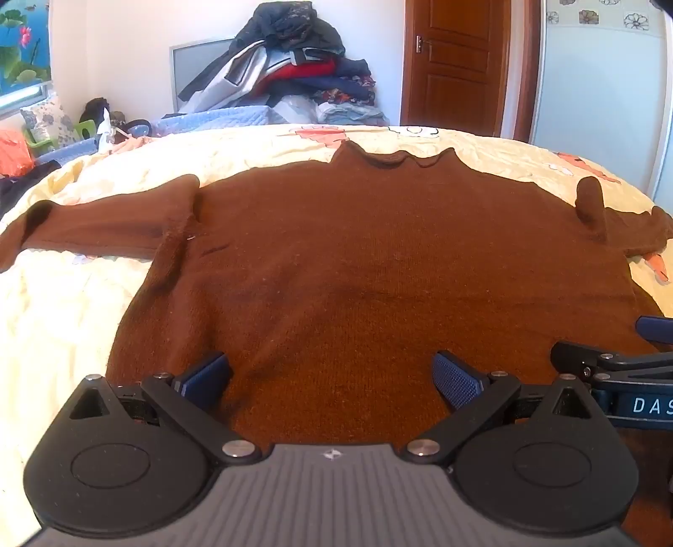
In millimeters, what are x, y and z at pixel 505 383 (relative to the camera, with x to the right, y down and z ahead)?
(52, 31, 80)

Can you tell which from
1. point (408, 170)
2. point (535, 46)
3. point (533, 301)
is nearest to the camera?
point (533, 301)

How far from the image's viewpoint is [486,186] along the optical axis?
0.314 metres

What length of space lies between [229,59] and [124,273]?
1838mm

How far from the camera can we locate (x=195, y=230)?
0.735 ft

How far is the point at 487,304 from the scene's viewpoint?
0.168 meters

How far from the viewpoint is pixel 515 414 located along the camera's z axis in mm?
77

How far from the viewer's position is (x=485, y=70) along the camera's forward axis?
5.949ft

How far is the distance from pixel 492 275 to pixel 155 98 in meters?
2.674

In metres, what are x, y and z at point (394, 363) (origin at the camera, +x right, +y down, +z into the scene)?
(0.028, 0.038, 0.138)

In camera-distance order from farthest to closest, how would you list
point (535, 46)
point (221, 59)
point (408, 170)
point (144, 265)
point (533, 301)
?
point (221, 59) → point (535, 46) → point (408, 170) → point (144, 265) → point (533, 301)

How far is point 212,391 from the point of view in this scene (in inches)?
4.44

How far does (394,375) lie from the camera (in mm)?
133

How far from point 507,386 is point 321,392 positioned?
0.075 meters

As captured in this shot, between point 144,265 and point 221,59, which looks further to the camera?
point 221,59

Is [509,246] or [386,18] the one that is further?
[386,18]

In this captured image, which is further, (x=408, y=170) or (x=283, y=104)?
(x=283, y=104)

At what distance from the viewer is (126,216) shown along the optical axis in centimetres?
23.6

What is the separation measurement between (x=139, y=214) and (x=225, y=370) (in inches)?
7.45

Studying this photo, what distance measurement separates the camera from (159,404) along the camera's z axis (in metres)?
0.071

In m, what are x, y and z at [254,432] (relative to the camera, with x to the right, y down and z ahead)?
(-0.031, 0.060, 0.112)

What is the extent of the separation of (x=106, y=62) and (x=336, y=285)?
2915 millimetres

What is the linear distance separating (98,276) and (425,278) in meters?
0.236
